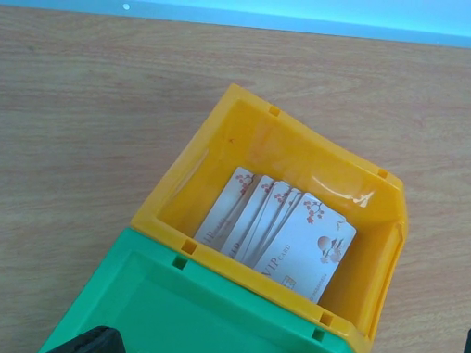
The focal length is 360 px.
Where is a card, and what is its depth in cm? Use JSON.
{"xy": [303, 257], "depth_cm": 28.0}
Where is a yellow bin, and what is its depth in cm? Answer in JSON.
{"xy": [248, 133], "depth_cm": 26.6}
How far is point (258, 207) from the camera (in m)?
0.29
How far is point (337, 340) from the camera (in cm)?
21.1
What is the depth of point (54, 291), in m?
0.24
